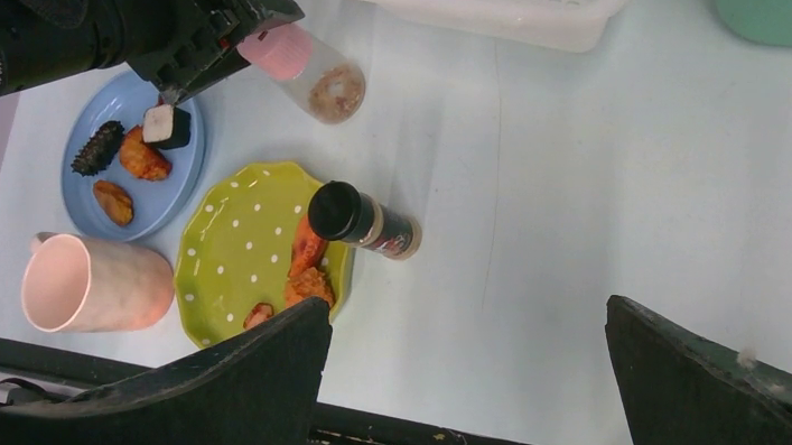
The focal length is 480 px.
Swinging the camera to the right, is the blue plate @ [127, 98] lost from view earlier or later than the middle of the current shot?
earlier

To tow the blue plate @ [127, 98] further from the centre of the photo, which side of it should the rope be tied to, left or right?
left

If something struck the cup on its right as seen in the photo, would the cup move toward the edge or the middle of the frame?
the edge

